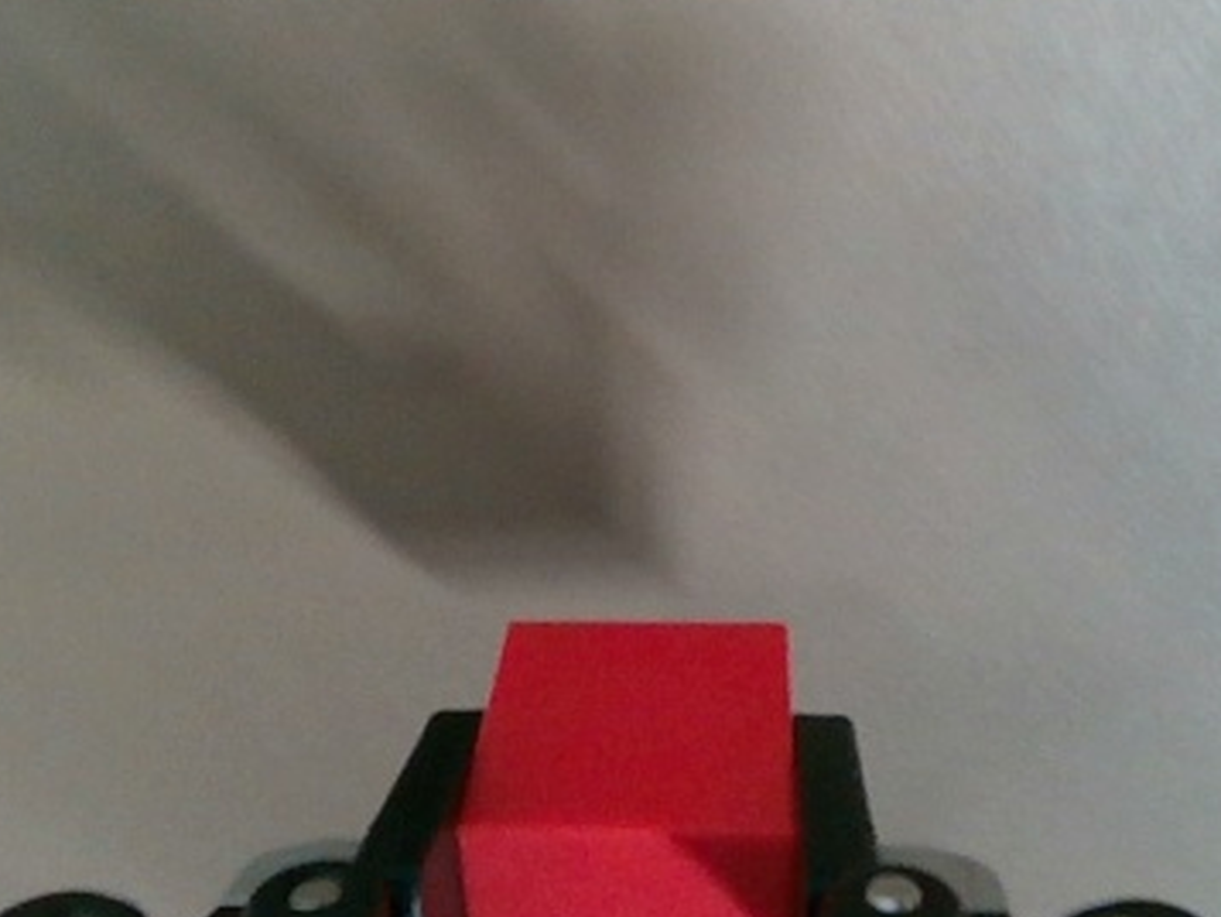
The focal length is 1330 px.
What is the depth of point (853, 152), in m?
0.17
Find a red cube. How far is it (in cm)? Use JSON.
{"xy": [631, 829], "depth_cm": 13.2}
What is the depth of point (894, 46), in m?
0.17
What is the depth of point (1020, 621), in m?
0.21
